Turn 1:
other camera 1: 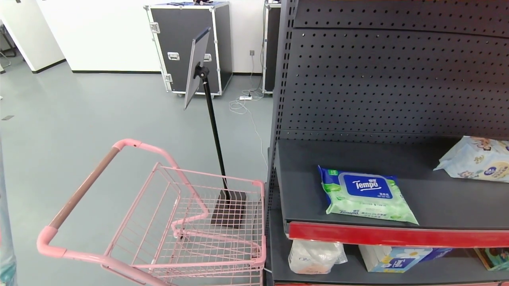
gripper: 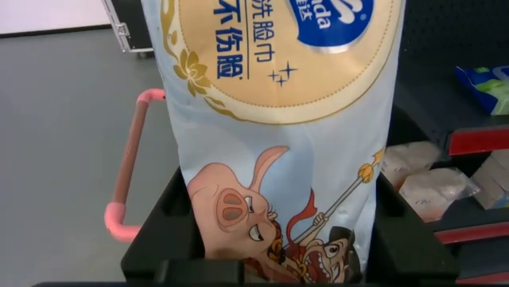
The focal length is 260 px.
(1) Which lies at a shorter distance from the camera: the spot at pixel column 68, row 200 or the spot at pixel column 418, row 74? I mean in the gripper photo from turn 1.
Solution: The spot at pixel column 418, row 74 is closer.
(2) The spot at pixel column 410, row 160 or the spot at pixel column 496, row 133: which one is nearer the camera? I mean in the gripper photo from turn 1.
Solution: The spot at pixel column 496, row 133, it seems.
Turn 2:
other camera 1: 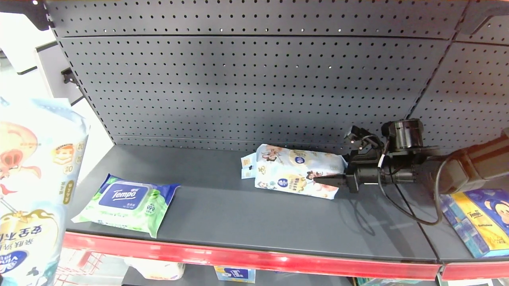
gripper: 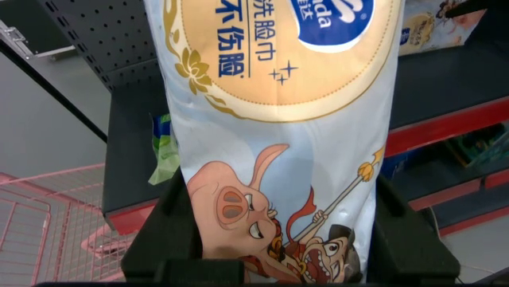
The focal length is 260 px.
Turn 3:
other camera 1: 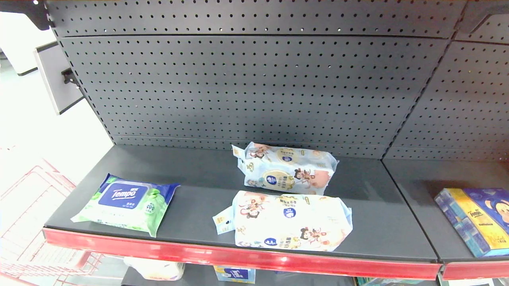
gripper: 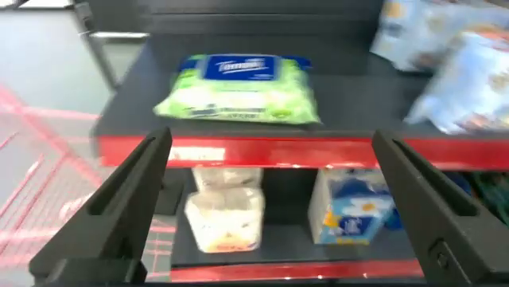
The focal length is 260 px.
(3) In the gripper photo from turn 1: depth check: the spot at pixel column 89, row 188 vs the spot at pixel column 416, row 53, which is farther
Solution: That would be the spot at pixel column 89, row 188.
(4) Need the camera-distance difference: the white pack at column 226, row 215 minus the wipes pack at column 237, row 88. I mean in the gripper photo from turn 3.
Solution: 0.230 m farther.
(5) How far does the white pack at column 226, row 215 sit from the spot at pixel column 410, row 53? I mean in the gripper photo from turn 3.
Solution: It's about 0.445 m.
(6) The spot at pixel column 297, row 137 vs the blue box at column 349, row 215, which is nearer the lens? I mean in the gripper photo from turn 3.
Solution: Going with the spot at pixel column 297, row 137.
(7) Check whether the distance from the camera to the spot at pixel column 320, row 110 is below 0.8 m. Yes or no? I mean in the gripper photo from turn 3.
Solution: yes
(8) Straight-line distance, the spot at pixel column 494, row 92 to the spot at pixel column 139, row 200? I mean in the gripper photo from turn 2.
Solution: Around 0.591 m, point to point.
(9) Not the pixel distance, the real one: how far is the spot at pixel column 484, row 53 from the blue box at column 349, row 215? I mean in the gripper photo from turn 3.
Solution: Just about 0.369 m.
